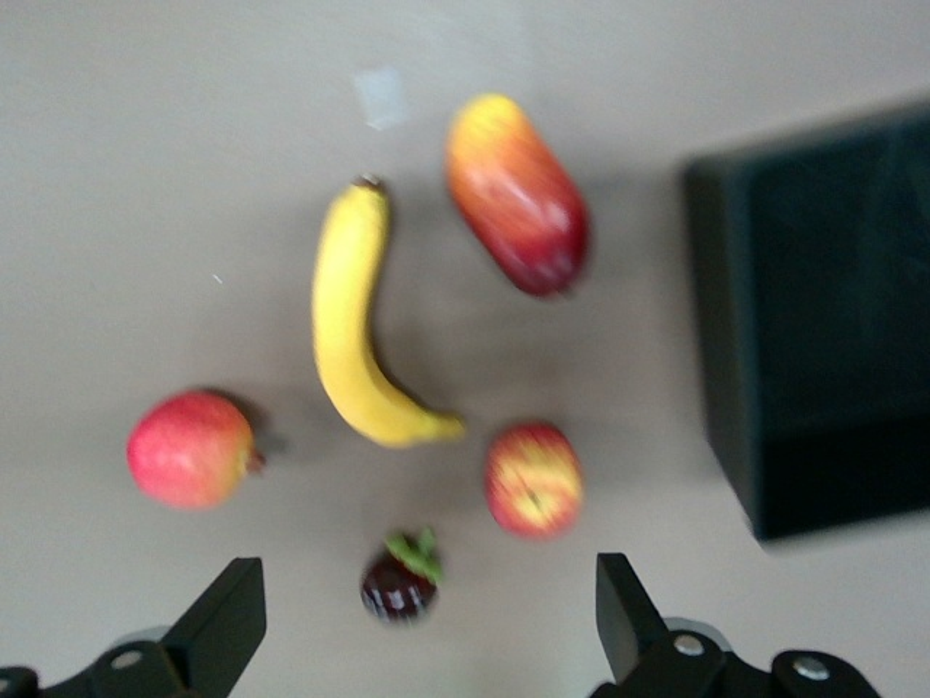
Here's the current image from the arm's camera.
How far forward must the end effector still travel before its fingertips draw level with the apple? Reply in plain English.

That'd be 20.6 centimeters.

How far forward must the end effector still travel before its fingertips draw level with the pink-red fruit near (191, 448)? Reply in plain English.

That'd be 19.6 centimeters.

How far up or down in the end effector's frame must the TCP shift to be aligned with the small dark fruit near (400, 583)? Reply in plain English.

Move 13.5 centimeters down.

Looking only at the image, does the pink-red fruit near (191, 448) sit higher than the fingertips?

Yes.

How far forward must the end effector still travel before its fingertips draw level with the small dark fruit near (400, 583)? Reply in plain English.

That'd be 25.4 centimeters.

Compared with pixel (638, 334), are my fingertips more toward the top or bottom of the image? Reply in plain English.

The fingertips are nearer the bottom of the image than pixel (638, 334).

